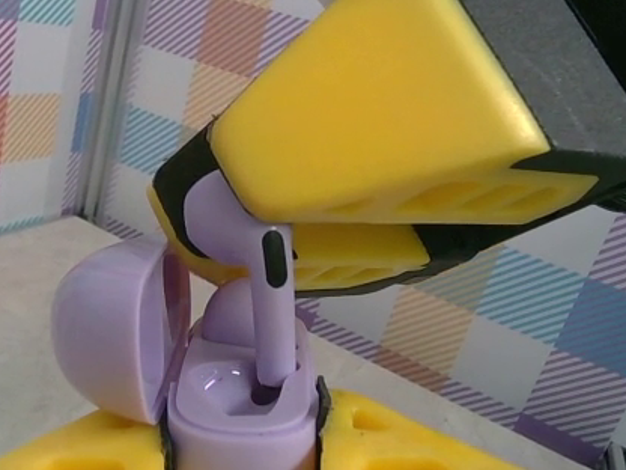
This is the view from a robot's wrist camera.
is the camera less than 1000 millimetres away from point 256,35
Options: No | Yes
Yes

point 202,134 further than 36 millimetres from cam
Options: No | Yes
Yes

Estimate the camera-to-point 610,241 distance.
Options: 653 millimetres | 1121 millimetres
653 millimetres

